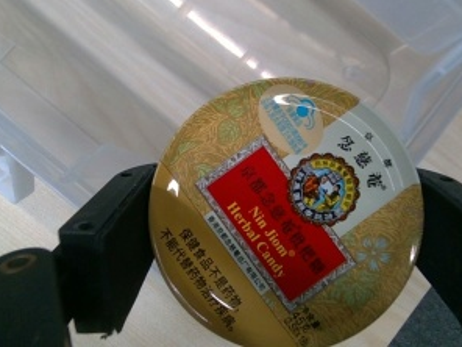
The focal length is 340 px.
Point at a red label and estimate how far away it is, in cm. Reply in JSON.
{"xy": [298, 253], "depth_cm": 7.3}
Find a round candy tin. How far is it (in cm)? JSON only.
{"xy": [286, 210], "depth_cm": 7.3}
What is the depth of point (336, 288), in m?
0.073
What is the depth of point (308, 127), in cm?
7.3
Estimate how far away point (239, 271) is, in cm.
7.3
